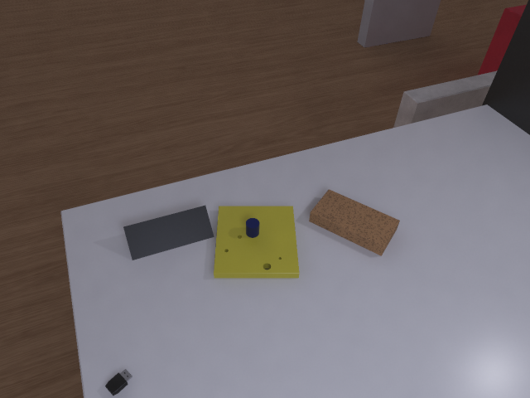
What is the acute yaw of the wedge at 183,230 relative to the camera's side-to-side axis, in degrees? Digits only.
22
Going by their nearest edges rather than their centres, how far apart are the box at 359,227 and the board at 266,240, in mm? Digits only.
27
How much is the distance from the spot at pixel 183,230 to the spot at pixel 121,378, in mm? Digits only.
244
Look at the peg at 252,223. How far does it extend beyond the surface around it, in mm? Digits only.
24
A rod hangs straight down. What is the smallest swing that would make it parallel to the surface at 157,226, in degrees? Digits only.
48
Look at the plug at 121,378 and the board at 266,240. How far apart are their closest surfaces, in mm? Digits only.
176
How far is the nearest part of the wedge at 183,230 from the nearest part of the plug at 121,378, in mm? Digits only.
178
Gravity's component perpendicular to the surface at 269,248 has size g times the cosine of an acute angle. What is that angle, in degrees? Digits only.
0
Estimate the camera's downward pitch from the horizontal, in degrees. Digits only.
45
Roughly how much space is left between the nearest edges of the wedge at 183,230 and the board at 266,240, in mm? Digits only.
5
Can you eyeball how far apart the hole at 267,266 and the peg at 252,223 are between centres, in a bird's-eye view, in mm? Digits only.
72
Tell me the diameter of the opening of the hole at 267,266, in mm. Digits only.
12
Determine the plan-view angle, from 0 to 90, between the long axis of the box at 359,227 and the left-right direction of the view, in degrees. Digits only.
33
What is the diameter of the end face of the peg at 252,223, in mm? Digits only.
22
